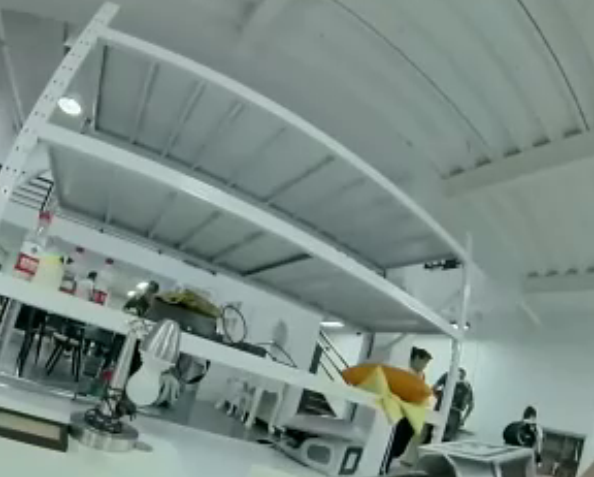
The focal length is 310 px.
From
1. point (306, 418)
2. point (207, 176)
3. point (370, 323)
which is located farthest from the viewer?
point (370, 323)

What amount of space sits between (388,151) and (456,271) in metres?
3.445

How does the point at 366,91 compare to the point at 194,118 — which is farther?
the point at 366,91

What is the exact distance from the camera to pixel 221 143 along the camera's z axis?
1.303 meters

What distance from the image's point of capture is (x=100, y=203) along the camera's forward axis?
1.014m

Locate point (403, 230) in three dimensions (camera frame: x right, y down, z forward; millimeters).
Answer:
(531, -52, 1675)

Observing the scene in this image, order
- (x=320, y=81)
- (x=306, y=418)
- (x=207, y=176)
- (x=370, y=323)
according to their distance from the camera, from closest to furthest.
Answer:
(x=306, y=418), (x=207, y=176), (x=370, y=323), (x=320, y=81)

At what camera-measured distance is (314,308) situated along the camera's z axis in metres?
1.728

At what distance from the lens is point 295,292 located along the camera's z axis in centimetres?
155.3

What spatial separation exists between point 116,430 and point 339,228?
5.016ft

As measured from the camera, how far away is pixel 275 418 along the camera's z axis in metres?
3.532

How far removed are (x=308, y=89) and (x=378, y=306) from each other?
1.407 m

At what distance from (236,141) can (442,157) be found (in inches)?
72.42

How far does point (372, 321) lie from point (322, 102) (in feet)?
4.590

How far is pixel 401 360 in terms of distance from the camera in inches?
73.45

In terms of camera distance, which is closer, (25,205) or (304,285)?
(304,285)

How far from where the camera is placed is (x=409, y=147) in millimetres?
2528

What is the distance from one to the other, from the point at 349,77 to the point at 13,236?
528.6 cm

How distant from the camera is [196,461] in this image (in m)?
0.762

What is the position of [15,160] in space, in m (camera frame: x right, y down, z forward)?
(-0.628, -0.239, 0.555)

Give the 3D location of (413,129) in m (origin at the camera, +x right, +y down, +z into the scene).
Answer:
(0.827, -0.769, 2.337)

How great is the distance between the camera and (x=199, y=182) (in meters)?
0.831

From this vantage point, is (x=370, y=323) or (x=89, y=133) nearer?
(x=89, y=133)
